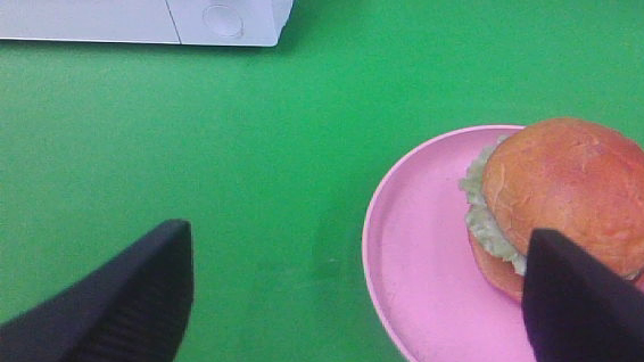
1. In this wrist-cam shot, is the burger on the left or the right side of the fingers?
Right.
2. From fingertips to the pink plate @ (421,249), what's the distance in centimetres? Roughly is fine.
28 centimetres.
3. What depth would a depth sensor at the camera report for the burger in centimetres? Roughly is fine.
30 centimetres.
